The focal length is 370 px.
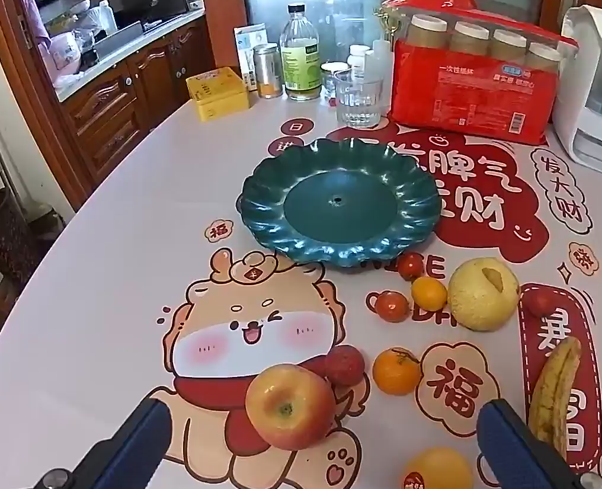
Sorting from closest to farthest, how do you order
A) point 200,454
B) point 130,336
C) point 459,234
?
point 200,454, point 130,336, point 459,234

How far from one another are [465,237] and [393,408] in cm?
22.7

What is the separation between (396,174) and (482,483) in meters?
0.378

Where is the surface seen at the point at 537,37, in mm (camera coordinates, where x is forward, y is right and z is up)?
(431, 369, 358)

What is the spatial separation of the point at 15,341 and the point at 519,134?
0.833 m

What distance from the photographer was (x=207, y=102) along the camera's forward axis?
0.642 meters

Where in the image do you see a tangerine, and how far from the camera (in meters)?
(397, 370), 0.268 meters

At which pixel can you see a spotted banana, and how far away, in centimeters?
[555, 393], 22.9 centimeters

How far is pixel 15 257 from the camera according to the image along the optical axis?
109.6cm

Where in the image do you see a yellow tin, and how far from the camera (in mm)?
(217, 93), 646 mm

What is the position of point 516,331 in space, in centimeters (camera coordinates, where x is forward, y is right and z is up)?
(31.1, 21.5, -8.1)

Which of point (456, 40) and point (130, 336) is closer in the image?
point (130, 336)

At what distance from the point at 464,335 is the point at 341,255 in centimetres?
14.6

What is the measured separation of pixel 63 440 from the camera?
0.884ft

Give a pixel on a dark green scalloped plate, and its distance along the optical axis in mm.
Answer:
(263, 206), 444 mm

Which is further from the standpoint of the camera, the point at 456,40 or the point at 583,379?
the point at 456,40

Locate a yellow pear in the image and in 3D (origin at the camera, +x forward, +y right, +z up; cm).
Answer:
(483, 293), at (28.0, 15.5, -3.8)

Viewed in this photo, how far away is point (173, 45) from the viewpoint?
168.6 centimetres

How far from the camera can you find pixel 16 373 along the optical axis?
12.77 inches

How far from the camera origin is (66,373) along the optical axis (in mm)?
321

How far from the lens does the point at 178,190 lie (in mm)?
515

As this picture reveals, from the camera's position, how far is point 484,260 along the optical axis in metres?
0.308

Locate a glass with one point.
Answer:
[358, 99]
